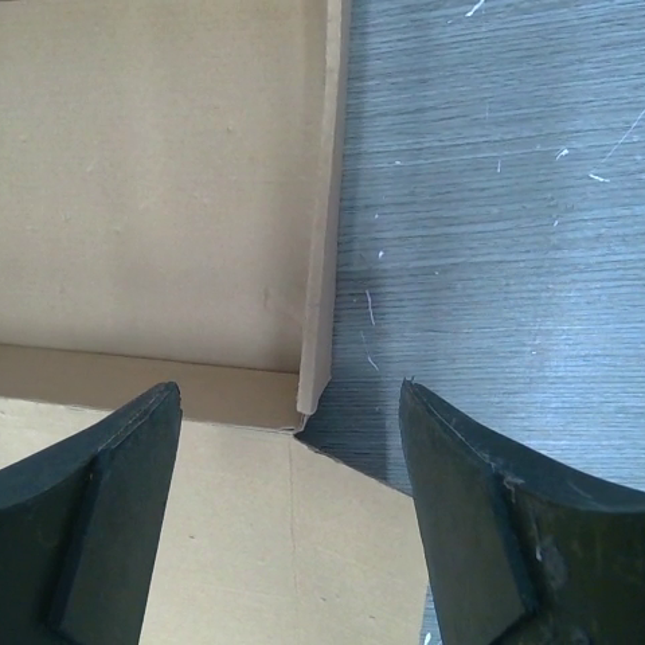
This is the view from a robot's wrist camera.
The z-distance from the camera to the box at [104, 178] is 0.27 meters.
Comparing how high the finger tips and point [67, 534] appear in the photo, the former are higher.
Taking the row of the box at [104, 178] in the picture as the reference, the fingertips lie below it.
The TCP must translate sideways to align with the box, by 0.09 meters to the left.
